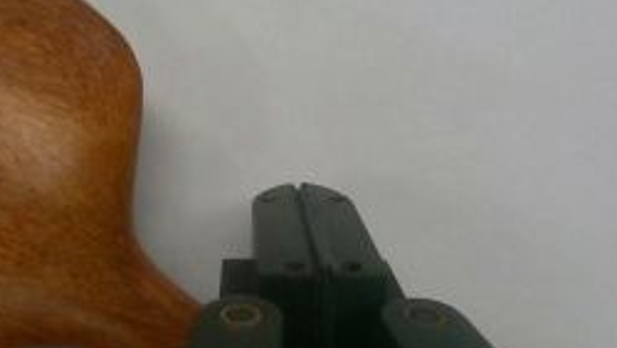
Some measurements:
Say how far the spot at pixel (319,77) is from the spot at pixel (196,60). [cm] Roughly is fine. Digits only. 3
Any idea how far the spot at pixel (220,75) is from the spot at pixel (541,233) (cm)? Roughly is fine. Digits only. 8
How much distance separates the camera from the spot at pixel (319,77) (cm)? Roughly is fine. Digits only. 13
Taking 6 centimeters as the threshold, is the spot at pixel (541,233) beyond it from the camera? Return a boolean. true
6 centimeters: is the spot at pixel (220,75) farther than that from the camera? Return a boolean. true
From the camera, how far is the spot at pixel (312,28) (cm)? Roughly is fine. Digits only. 13
How much distance separates the camera from the spot at pixel (517,30) (cm)? Roughly is fine. Digits only. 13
